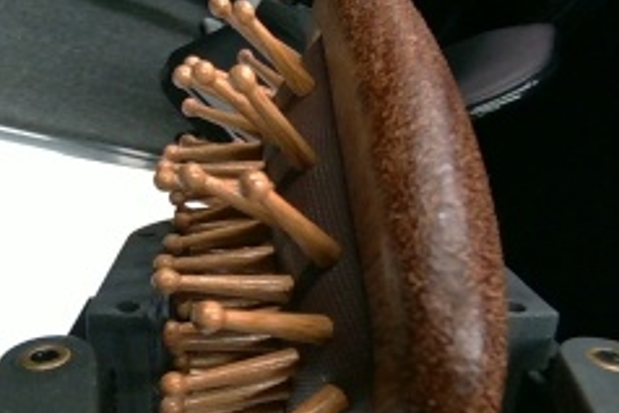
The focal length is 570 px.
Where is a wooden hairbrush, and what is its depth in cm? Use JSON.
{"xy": [331, 274], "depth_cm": 7.6}
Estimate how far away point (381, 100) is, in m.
0.070
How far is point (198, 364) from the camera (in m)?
0.082
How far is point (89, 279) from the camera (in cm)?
33.7
